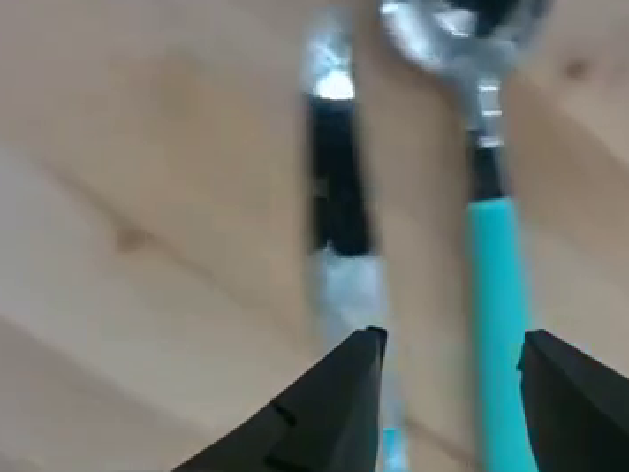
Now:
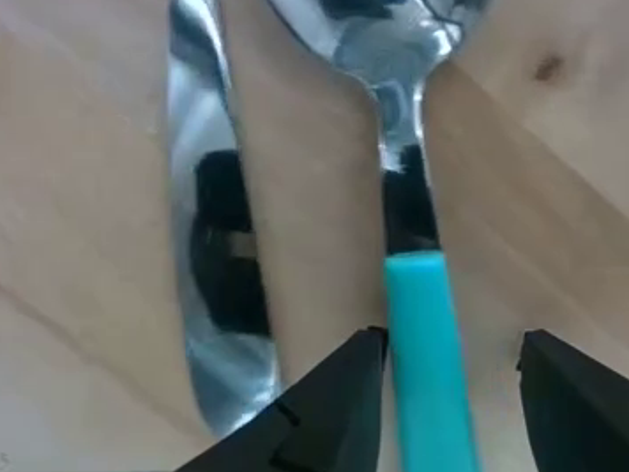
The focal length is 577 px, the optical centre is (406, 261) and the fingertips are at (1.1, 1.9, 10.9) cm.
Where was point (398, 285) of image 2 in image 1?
[477, 224]
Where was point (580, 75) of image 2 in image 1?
[599, 74]
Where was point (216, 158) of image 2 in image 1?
[335, 147]
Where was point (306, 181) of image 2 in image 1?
[406, 154]
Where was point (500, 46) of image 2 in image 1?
[541, 54]
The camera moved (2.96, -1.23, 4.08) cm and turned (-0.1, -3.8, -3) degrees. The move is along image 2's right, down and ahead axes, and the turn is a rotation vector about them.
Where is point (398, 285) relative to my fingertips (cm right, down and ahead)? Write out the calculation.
Match in image 1: (477, 224)
Lens distortion: small
Without the rotation = (477, 224) rotated by (0.1, 3.8, 3) degrees = (518, 227)
Parallax in x = 518 - 398 = 120 px
Pixels from centre = 518 - 406 = 112 px
Depth = (focal length * move right - pixels from centre * move ahead) / parallax = (577 * 2.96 - 112 * 4.08) / 120 = (1707.92 - 456.96) / 120 = 1250.96 / 120 = 10.4 cm
Right of the camera = (x - centre x) * depth / focal length = (398 - 406) * 10.4 / 577 = -0.1 cm
Down from the camera = (y - centre y) * depth / focal length = (285 - 261) * 10.4 / 577 = 0.4 cm
Offset = (right, down, depth) - fingertips = (-0.1, 0.4, 10.4) - (1.1, 1.9, 10.9) = (-1.2, -1.5, -0.5) cm
If I closed now, would that point be between the fingertips? maybe
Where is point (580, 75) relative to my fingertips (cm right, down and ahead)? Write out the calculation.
Match in image 1: (599, 74)
Lens distortion: small
Without the rotation = (599, 74) rotated by (0.1, 3.8, 3) degrees = (653, 80)
Parallax in x = 653 - 580 = 73 px
Pixels from centre = 653 - 406 = 247 px
Depth = (focal length * move right - pixels from centre * move ahead) / parallax = (577 * 2.96 - 247 * 4.08) / 73 = (1707.92 - 1007.76) / 73 = 700.16 / 73 = 9.6 cm
Right of the camera = (x - centre x) * depth / focal length = (580 - 406) * 9.6 / 577 = 2.9 cm
Down from the camera = (y - centre y) * depth / focal length = (75 - 261) * 9.6 / 577 = -3.1 cm
Offset = (right, down, depth) - fingertips = (2.9, -3.1, 9.6) - (1.1, 1.9, 10.9) = (1.8, -5.0, -1.3) cm
If I closed now, would that point be between the fingertips? no
